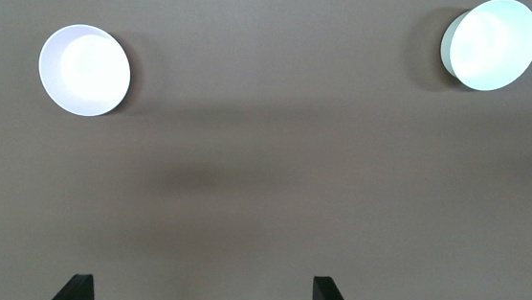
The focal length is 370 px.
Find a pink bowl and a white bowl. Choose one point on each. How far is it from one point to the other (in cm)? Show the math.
Pink bowl: pixel (85, 69), depth ~ 52.1 cm
White bowl: pixel (486, 43), depth ~ 51.1 cm
Difference in the image plane ~ 56.1 cm
Depth difference = 52.1 - 51.1 = 1.0 cm
Total distance = sqrt(difference in the image plane**2 + depth difference**2) = sqrt(56.1**2 + 1.0**2) = 56.1 cm
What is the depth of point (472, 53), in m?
0.512
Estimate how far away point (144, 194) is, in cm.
57.7
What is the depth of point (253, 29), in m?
0.512
